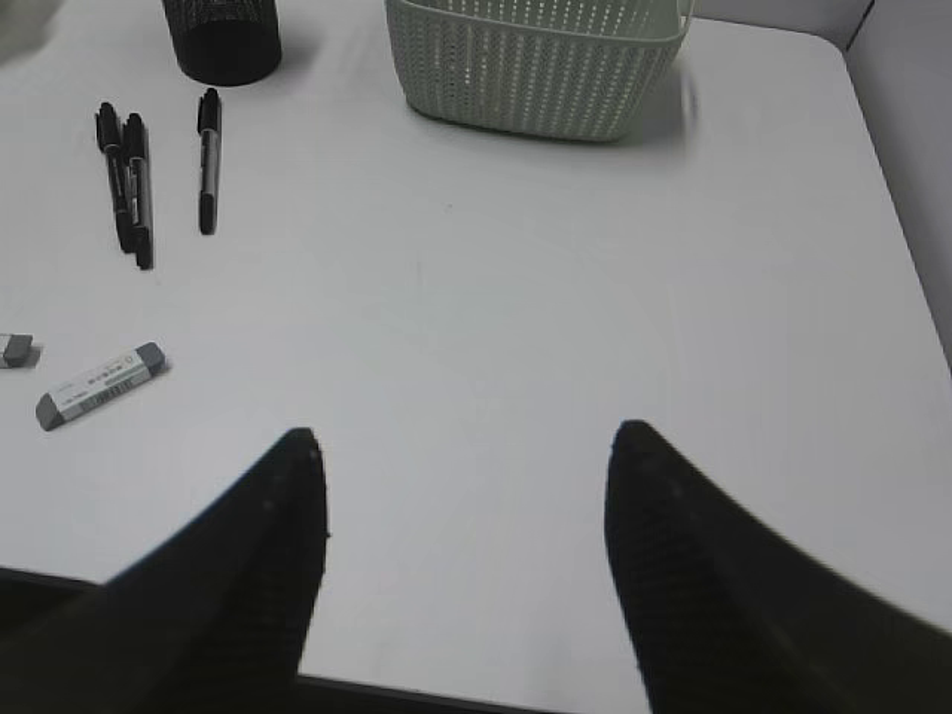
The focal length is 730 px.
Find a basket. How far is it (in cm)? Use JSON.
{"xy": [543, 67], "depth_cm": 46.6}
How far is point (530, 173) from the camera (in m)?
0.498
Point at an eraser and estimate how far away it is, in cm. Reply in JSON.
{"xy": [134, 368], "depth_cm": 36.9}
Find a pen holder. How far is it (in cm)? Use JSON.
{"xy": [226, 40], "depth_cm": 50.8}
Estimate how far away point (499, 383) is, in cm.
39.2
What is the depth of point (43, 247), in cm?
42.2
